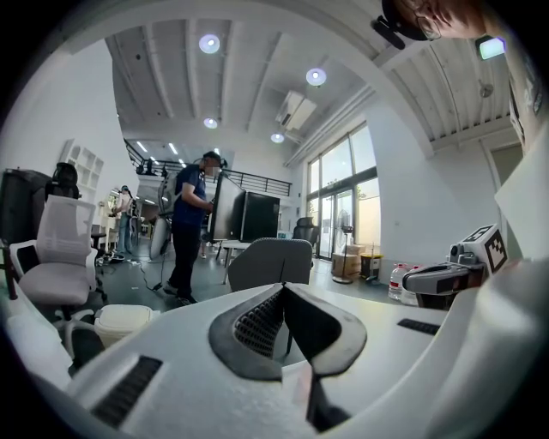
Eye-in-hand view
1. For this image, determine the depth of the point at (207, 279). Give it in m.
The image puts the point at (207, 279) at a depth of 1.78m.
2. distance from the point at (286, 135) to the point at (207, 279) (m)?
In the real scene, the point at (286, 135) and the point at (207, 279) are separated by 5.74m, point to point.
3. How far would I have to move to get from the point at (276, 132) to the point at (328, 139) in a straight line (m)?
The real-world distance between the point at (276, 132) and the point at (328, 139) is approximately 2.68m.
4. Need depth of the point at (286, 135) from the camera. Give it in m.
The point at (286, 135) has a depth from the camera of 4.99m.
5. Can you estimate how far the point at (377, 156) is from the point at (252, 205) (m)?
Going straight from the point at (252, 205) to the point at (377, 156) covers 3.20m.
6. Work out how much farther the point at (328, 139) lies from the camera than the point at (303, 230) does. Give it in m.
The point at (328, 139) is more remote from the camera than the point at (303, 230) by 2.34m.
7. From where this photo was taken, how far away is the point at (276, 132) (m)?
Relative to the camera, the point at (276, 132) sits at a depth of 5.61m.
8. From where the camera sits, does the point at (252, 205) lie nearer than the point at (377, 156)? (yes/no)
Yes.
